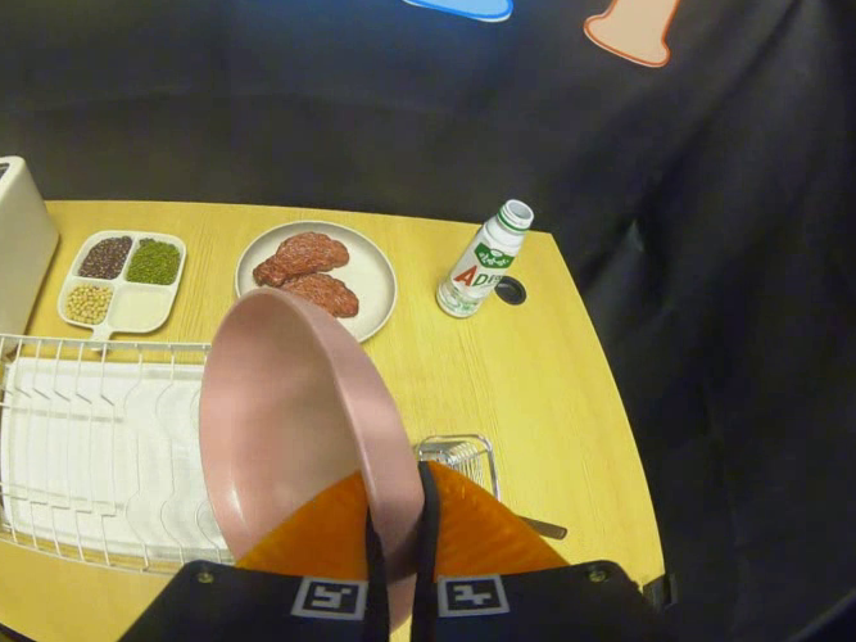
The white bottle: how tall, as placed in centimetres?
19.7 cm.
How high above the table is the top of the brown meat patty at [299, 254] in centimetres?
2.6 cm.
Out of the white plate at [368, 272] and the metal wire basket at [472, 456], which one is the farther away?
The white plate.
